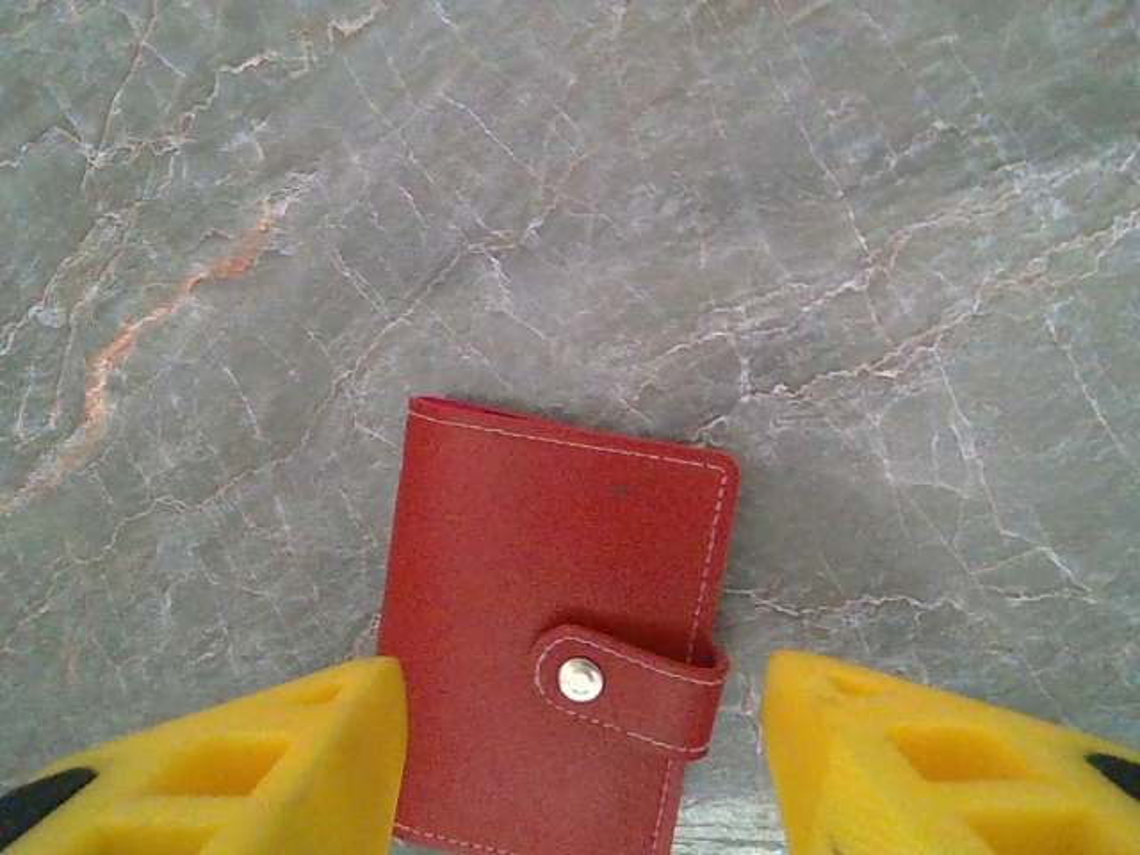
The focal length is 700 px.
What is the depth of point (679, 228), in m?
0.154
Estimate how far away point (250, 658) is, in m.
0.193
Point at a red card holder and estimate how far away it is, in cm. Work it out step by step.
Pixel: (556, 565)
Edges: (381, 616), (725, 662)
Span in pixels = √((725 − 381)² + (662 − 616)²) = 347 px
Physical span ≈ 8.0 cm
Depth = focal length × physical span ÷ span in pixels = 700 × 8.0 ÷ 347 = 16.1 cm
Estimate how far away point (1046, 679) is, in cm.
14.3
